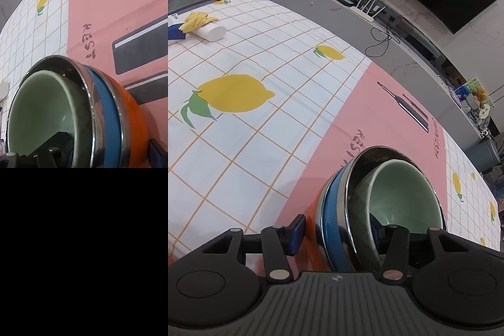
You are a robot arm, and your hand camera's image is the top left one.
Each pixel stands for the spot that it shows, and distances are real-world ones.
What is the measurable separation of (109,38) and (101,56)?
0.074ft

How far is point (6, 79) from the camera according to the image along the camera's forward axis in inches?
18.74

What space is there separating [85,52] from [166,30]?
0.111 meters

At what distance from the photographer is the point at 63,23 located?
0.308m

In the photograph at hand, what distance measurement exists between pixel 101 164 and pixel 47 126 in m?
0.084

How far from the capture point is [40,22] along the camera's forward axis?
379mm

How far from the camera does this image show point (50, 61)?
143mm

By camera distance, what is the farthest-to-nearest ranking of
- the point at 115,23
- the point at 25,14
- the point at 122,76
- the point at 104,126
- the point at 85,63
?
the point at 25,14, the point at 85,63, the point at 115,23, the point at 122,76, the point at 104,126

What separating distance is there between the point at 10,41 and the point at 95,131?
493 millimetres

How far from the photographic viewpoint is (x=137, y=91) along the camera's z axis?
0.593 ft

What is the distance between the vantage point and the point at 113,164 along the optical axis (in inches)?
3.92

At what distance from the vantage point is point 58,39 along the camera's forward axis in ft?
1.009

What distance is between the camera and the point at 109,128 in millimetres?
103

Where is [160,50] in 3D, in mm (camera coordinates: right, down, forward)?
(70, -32, 170)

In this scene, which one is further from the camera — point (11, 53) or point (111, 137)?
point (11, 53)

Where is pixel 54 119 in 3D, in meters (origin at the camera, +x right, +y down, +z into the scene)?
(-0.026, 0.031, 0.168)

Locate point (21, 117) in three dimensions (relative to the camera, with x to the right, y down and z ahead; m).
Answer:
(-0.056, 0.029, 0.165)

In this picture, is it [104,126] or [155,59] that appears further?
[155,59]

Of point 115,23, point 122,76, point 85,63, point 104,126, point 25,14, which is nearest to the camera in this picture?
point 104,126

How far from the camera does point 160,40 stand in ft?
0.562

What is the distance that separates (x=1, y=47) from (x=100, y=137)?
568mm

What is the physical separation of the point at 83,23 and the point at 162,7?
0.399 ft

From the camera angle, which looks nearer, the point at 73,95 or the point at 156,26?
the point at 73,95
